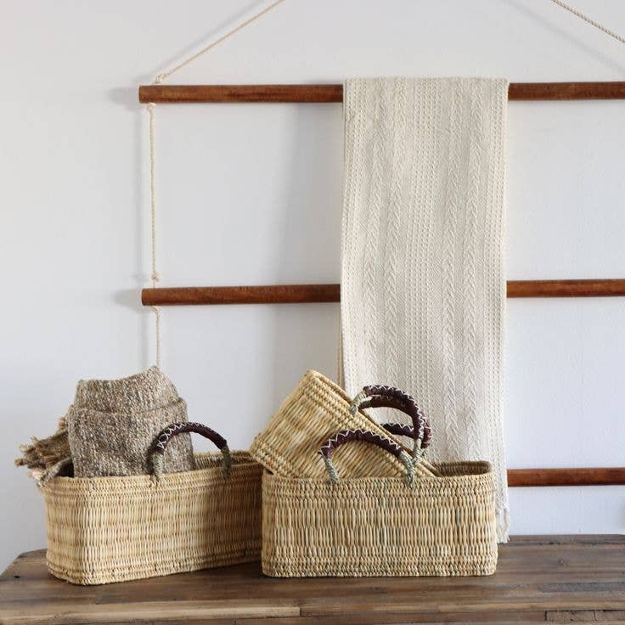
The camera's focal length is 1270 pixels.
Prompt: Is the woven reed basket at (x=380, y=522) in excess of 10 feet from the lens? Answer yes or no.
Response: no

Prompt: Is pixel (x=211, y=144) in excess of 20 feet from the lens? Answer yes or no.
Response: no

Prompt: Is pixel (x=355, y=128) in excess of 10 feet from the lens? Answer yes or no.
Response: no

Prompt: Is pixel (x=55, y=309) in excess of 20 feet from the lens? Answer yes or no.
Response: no

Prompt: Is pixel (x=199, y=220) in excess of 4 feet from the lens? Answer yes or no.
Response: yes

